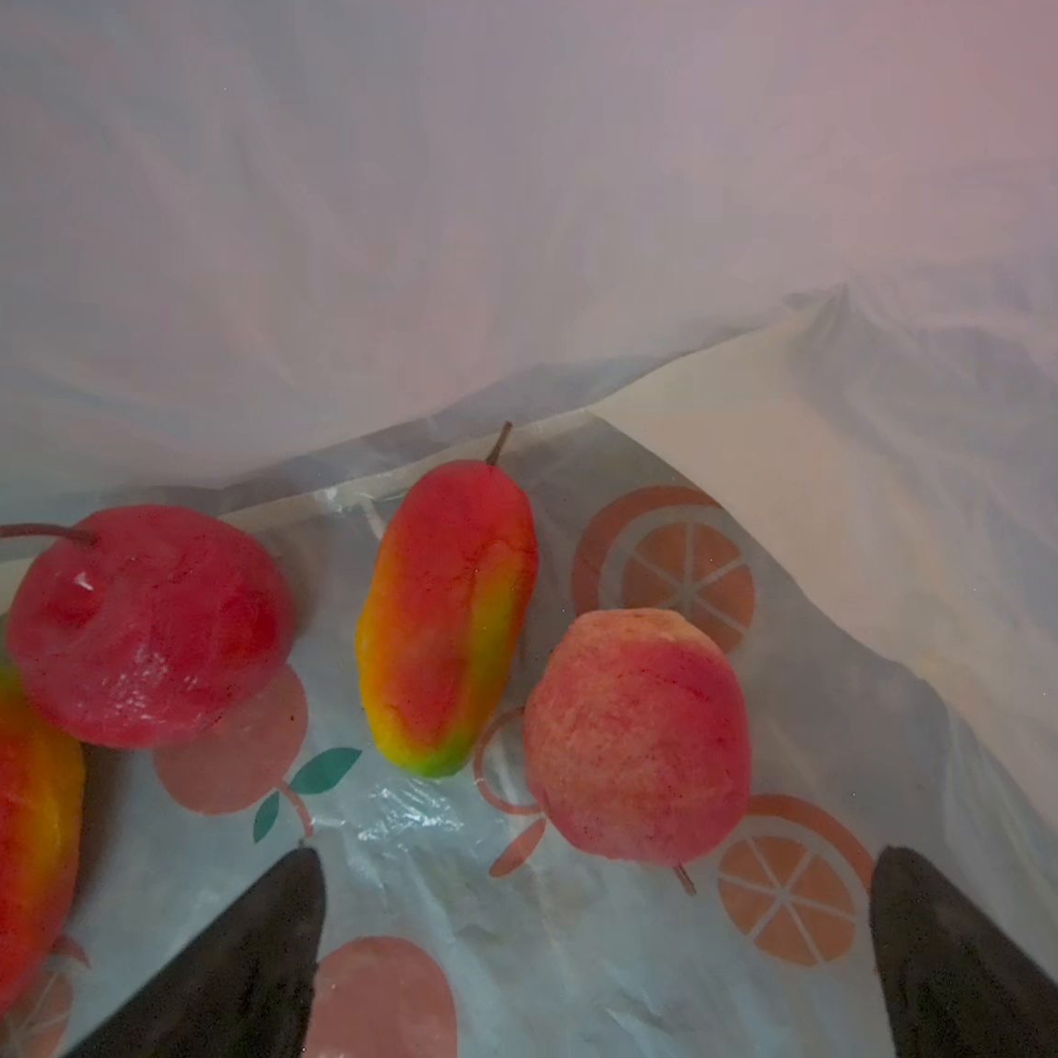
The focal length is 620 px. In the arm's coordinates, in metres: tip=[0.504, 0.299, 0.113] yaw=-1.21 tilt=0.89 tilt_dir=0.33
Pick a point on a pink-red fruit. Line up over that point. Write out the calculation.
Pink-red fruit: pixel (639, 737)
Spot straight below the gripper: (590, 854)
Error right in the picture ≈ 0.011 m
Error up in the picture ≈ 0.024 m
Picture right, in the arm's axes = (cos(yaw), sin(yaw)) = (cos(-1.21), sin(-1.21)) = (0.353, -0.936)
Picture up, in the arm's axes = (-sin(yaw), cos(yaw)) = (0.936, 0.353)
Move = error right * picture right + error up * picture up = 0.011 * (0.353, -0.936) + 0.024 * (0.936, 0.353) = (0.026, -0.002) m
New position = tip + move = (0.504, 0.299) + (0.026, -0.002) = (0.530, 0.297) m
Length of the move = sqrt(0.026^2 + (-0.002)^2) = 0.026 m
Lined up to begin with (within 0.02 m)? 0.026 >= 0.02, so no
